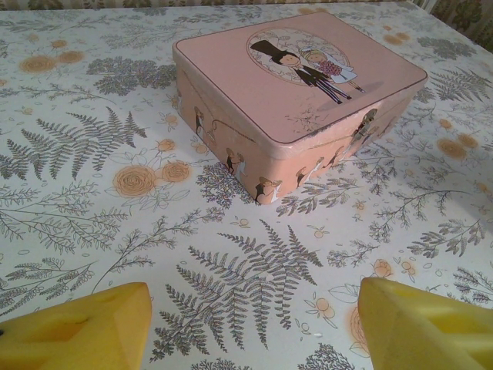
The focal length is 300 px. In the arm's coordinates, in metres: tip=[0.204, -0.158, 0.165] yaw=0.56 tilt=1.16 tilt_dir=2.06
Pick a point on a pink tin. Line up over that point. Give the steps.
Pink tin: at (293, 85)
Where the gripper would land: below the picture
Error right in the picture ~ 0.051 m
Error up in the picture ~ 0.228 m
Picture right, in the arm's axes = (cos(yaw), sin(yaw)) = (cos(0.56), sin(0.56)) = (0.847, 0.531)
Picture up, in the arm's axes = (-sin(yaw), cos(yaw)) = (-0.531, 0.847)
Move = error right * picture right + error up * picture up = 0.051 * (0.847, 0.531) + 0.228 * (-0.531, 0.847) = (-0.078, 0.220) m
New position = tip + move = (0.204, -0.158) + (-0.078, 0.220) = (0.126, 0.062) m
Length of the move = sqrt((-0.078)**2 + 0.220**2) = 0.233 m
Lined up already (within 0.02 m)? 0.233 >= 0.02, so no
